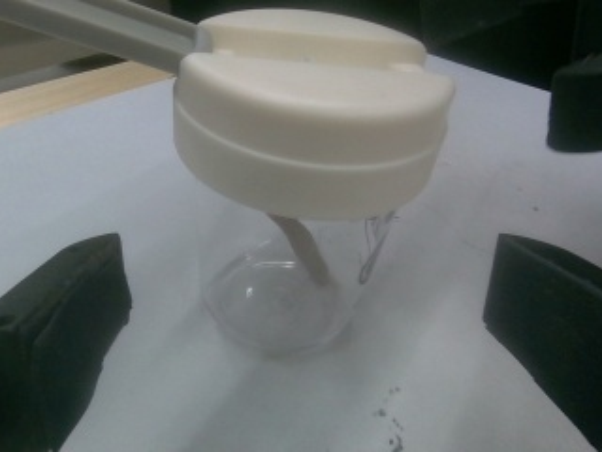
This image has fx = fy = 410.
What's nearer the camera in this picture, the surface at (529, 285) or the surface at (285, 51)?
surface at (529, 285)

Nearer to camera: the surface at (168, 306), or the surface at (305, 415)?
surface at (305, 415)

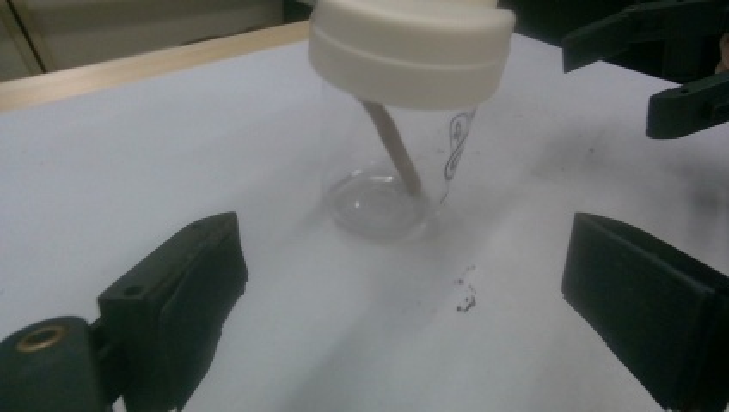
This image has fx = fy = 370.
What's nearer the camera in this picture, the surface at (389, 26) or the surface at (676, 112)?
surface at (389, 26)

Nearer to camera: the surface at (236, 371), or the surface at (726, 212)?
surface at (236, 371)

